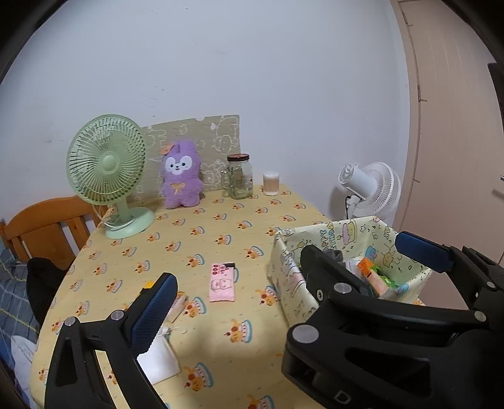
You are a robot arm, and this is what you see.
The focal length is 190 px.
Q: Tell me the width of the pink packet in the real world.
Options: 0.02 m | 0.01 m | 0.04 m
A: 0.04 m
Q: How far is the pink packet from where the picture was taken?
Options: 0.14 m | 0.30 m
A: 0.30 m
